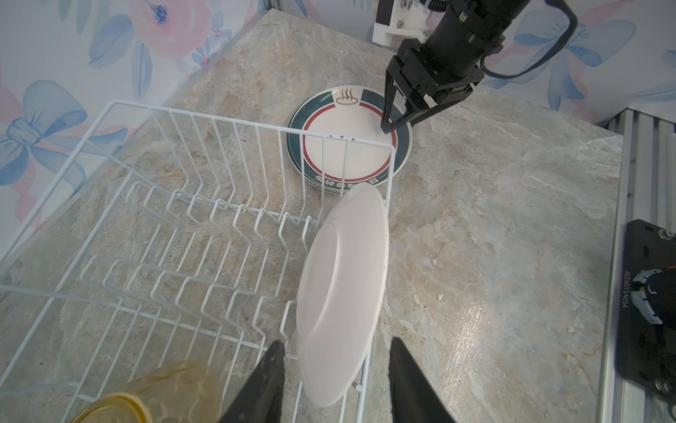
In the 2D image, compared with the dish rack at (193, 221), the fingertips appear lower.
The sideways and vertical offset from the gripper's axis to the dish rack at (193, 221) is 19 centimeters left and 7 centimeters down.
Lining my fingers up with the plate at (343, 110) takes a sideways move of 2 centimeters right.
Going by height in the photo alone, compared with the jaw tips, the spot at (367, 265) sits higher.
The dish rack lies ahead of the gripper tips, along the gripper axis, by 24 centimeters.
